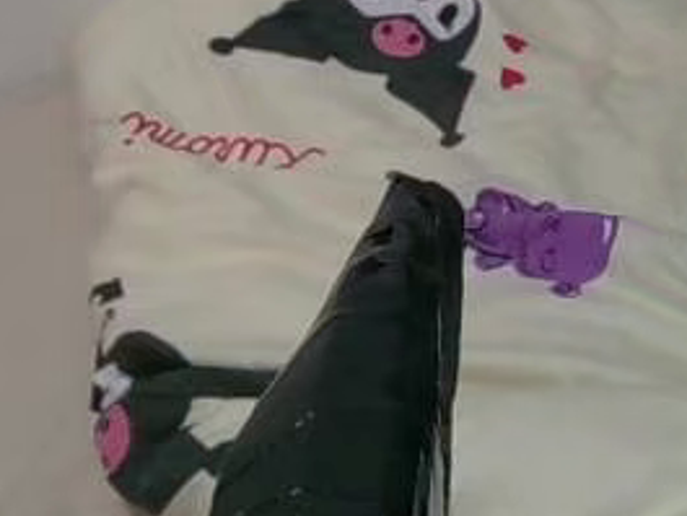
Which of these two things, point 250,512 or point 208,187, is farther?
point 208,187

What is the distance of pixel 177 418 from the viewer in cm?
57.5

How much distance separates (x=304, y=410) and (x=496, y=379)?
1.584 feet

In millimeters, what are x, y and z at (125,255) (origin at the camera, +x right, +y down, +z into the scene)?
(-134, -4, 689)

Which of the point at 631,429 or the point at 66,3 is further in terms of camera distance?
the point at 66,3

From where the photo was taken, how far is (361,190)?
2.317ft

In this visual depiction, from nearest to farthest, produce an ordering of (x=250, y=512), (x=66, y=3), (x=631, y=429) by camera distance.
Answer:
(x=250, y=512) → (x=631, y=429) → (x=66, y=3)

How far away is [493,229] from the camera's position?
2.136 feet

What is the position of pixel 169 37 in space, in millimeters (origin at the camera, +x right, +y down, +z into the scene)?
(-134, -171, 826)

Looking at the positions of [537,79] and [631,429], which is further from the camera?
[537,79]

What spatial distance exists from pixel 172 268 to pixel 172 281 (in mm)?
11

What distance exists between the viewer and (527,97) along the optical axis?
2.517ft

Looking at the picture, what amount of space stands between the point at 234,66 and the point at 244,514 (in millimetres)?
749

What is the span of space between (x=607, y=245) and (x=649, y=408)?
0.433 ft

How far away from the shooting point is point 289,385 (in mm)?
79

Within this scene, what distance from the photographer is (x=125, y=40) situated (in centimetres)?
83.6

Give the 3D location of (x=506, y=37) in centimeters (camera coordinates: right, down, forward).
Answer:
(12.7, -17.2, 80.7)

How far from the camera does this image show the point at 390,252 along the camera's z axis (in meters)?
0.09

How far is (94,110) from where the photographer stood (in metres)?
0.80

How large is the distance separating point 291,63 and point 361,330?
0.74 m

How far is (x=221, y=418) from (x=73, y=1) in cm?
48.9

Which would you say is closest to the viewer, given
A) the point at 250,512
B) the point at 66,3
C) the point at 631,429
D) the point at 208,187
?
the point at 250,512

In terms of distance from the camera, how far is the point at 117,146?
763mm
